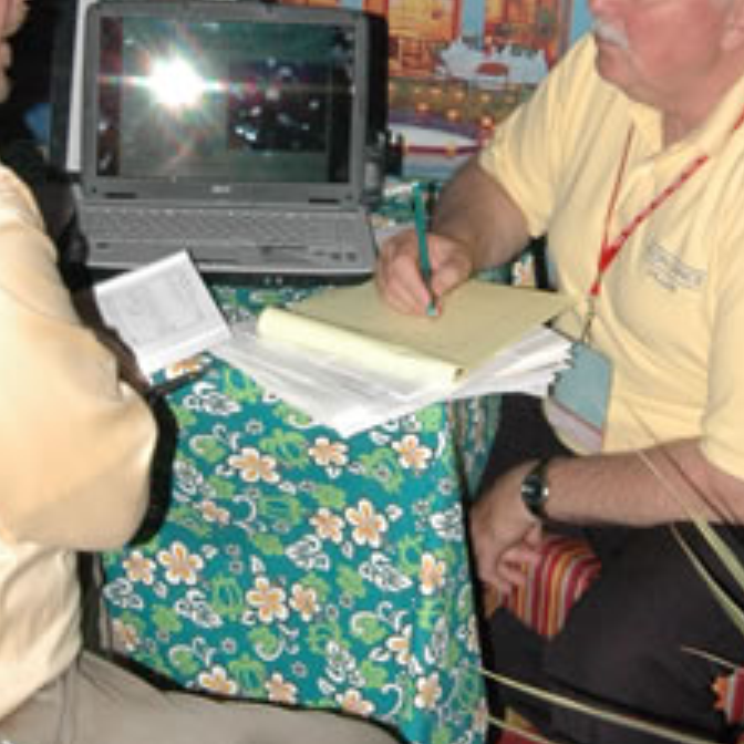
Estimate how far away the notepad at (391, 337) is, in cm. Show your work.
Endpoints: (261, 335), (560, 337)
True span: about 34.5 cm
Span in pixels = sqrt((560 - 261)^2 + (337 - 335)^2) = 299 px
Focal length: about 1650 px
Depth = focal length * true span / span in pixels = 1650 * 34.5 / 299 = 190.4 cm
